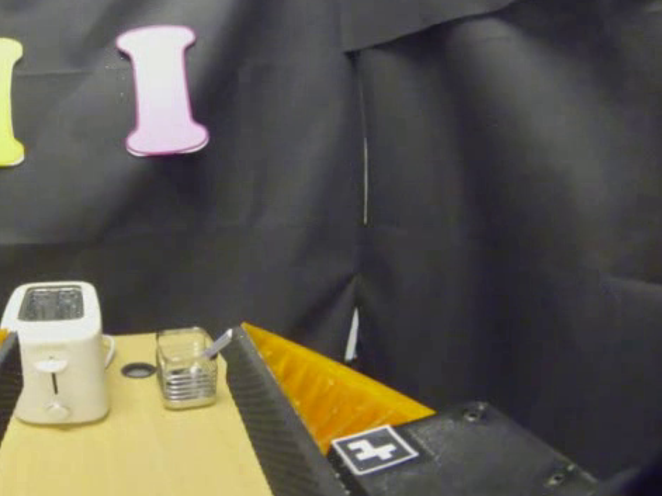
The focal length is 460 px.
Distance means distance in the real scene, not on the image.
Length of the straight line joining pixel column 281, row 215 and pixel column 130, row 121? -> Approx. 40.2 centimeters.
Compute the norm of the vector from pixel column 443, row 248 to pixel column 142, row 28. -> Approx. 77.8 centimeters.
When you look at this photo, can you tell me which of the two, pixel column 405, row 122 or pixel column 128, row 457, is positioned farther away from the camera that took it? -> Pixel column 405, row 122.
